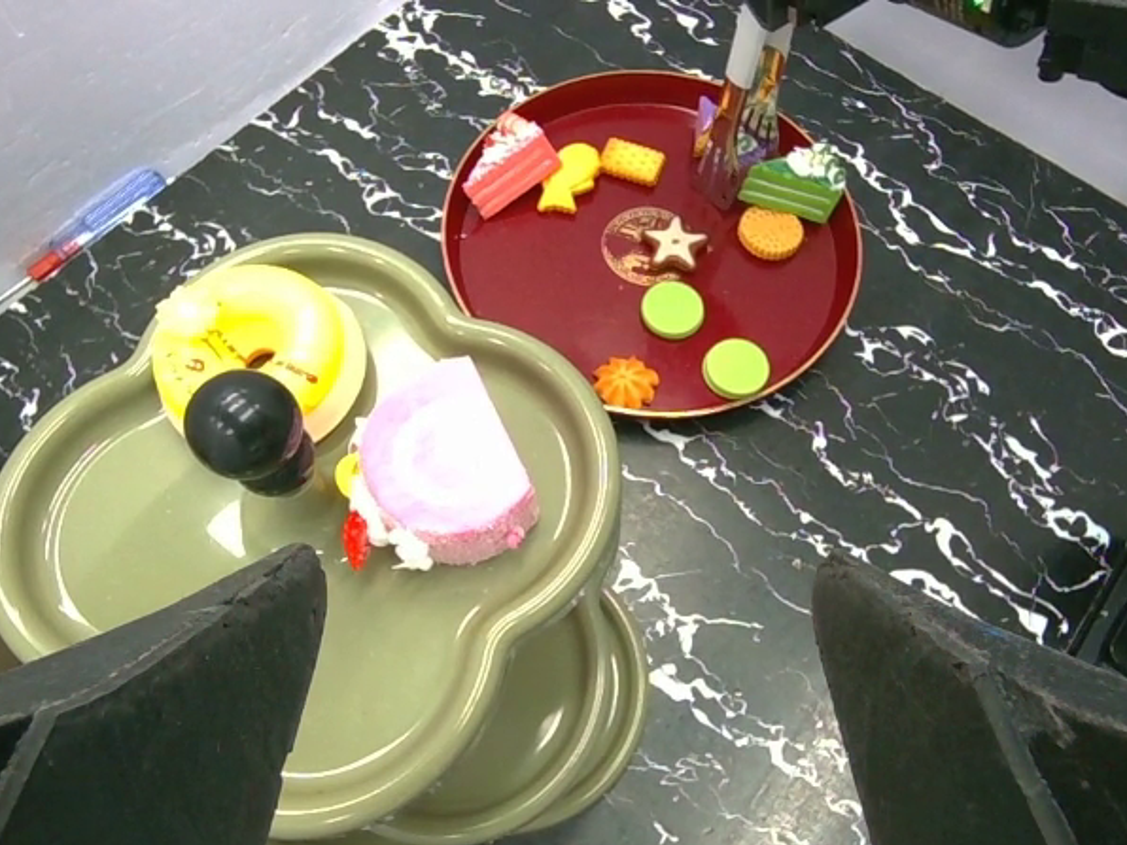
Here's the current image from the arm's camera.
[request] Which way should the black knob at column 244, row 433 slide to get closer to the centre of the photo, right or left?
[reply] Right
[request] After a horizontal flip (left swapped with right), which half of the image would the black knob be in, left or right?
[reply] Right
